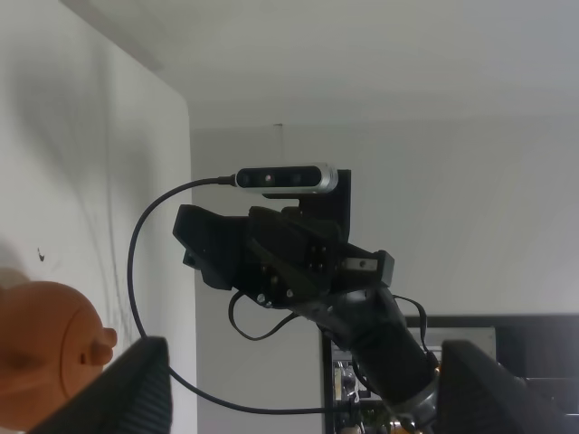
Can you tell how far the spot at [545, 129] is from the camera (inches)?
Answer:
Approximately 35.7 inches
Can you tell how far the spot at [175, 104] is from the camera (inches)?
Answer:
Approximately 30.0 inches
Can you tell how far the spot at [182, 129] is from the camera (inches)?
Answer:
Approximately 31.1 inches
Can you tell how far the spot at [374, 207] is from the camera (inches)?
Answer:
Approximately 36.8 inches
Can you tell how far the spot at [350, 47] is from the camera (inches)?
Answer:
Approximately 24.9 inches
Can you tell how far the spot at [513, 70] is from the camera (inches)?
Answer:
Approximately 28.0 inches
